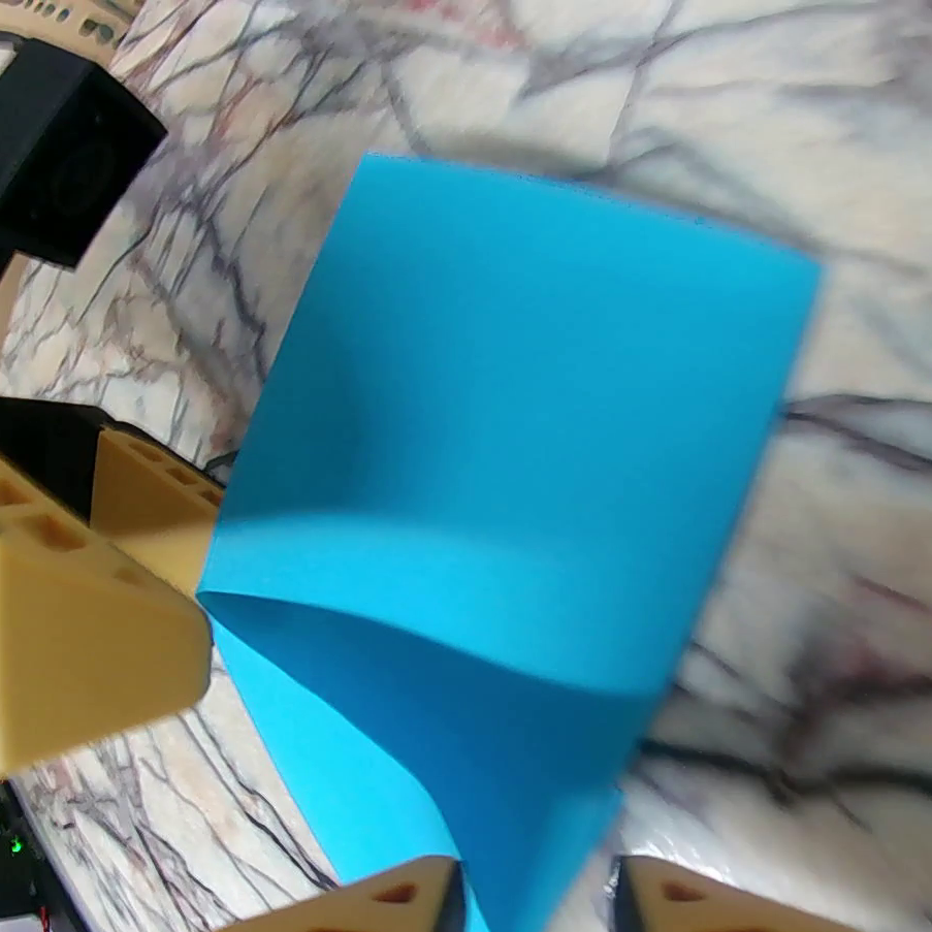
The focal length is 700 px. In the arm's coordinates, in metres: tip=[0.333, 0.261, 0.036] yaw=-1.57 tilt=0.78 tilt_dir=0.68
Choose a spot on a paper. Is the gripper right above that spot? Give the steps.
Paper: at (517, 413)
Going straight down, the gripper lands at: (659, 814)
Offset right in the image ≈ -0.023 m
Offset up in the image ≈ 0.075 m
Image right, in the arm's axes = (cos(yaw), sin(yaw)) = (cos(-1.57), sin(-1.57)) = (0.001, -1.000)
Image up, in the arm's axes = (-sin(yaw), cos(yaw)) = (1.000, 0.001)
Move = offset right × image right + offset up × image up = -0.023 × (0.001, -1.000) + 0.075 × (1.000, 0.001) = (0.075, 0.023) m
New position = tip + move = (0.333, 0.261) + (0.075, 0.023) = (0.408, 0.284) m
Distance to move = √(0.075² + 0.023²) = 0.078 m
Lined up (within 0.02 m)? 0.078 ≥ 0.02, so no
